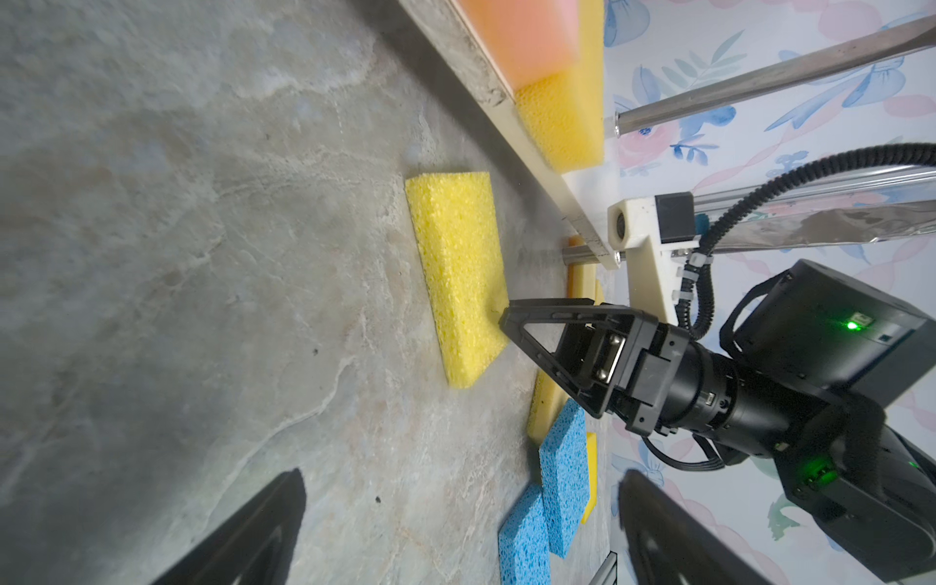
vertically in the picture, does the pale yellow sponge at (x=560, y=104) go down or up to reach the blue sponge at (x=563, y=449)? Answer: down
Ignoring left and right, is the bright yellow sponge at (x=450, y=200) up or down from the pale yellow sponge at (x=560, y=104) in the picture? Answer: down
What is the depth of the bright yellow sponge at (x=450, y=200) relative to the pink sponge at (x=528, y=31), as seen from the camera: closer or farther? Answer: farther
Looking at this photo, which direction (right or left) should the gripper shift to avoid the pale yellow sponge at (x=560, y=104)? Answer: left
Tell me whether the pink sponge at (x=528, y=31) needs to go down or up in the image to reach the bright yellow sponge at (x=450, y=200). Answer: down
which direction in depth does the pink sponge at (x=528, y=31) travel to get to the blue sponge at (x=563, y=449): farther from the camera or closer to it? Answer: farther
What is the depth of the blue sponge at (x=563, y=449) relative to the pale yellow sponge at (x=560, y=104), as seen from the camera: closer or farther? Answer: farther
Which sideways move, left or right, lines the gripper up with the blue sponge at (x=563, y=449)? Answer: right
